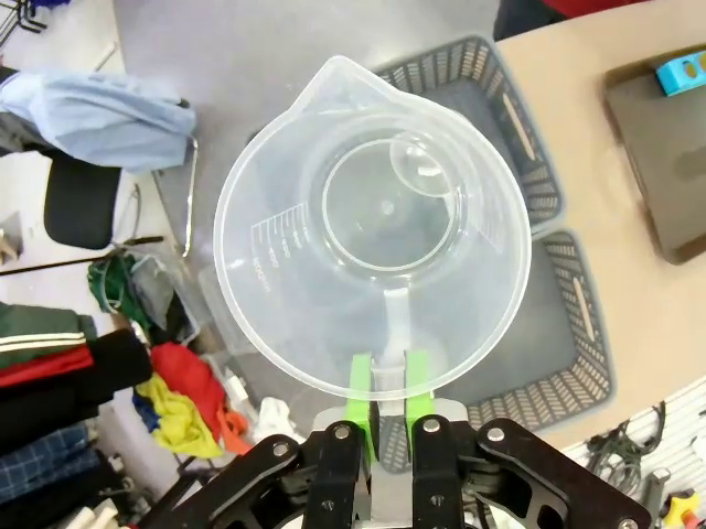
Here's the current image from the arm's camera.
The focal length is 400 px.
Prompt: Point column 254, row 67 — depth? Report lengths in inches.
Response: Point column 254, row 67 sits about 57.2 in away.

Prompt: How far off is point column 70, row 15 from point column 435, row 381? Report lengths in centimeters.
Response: Estimated: 284.6 cm.

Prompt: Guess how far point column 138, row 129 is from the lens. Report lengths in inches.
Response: Approximately 45.4 in.

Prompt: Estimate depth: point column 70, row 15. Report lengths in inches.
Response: Depth: 64.1 in.

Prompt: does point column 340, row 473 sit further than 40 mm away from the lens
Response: Yes

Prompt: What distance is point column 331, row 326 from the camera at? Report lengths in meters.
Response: About 0.159 m from the camera.

